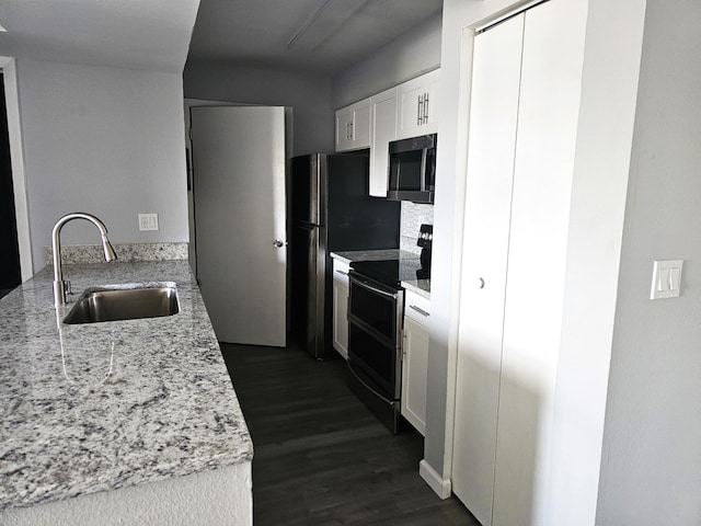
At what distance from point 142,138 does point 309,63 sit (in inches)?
69.3

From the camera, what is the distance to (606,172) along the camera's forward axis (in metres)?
1.26

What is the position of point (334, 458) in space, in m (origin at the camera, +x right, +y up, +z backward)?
(-0.08, -0.97, -2.36)

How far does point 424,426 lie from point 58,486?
1915 millimetres

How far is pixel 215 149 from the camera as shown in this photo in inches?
148

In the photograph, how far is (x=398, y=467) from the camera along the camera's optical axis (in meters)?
2.30

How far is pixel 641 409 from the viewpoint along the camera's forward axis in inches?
54.2

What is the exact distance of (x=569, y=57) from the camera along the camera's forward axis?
1.40 m

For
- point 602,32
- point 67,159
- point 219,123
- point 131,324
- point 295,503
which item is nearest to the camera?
point 602,32

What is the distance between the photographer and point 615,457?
4.48ft

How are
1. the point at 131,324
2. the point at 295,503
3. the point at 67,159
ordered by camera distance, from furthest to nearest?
the point at 67,159 > the point at 295,503 > the point at 131,324

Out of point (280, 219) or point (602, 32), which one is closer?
point (602, 32)

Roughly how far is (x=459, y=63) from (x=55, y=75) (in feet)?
6.79

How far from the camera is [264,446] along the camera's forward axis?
8.04 ft

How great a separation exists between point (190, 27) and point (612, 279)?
5.88ft

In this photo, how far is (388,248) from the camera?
12.1ft

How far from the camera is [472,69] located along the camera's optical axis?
181cm

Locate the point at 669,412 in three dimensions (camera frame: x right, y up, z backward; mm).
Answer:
(968, -453, -1436)

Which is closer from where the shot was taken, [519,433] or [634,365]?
[634,365]

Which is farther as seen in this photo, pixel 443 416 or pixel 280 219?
pixel 280 219

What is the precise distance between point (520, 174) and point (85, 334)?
4.84 feet

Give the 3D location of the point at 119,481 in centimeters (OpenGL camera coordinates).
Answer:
(-36, -34, -75)

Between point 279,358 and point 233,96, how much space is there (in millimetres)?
2249
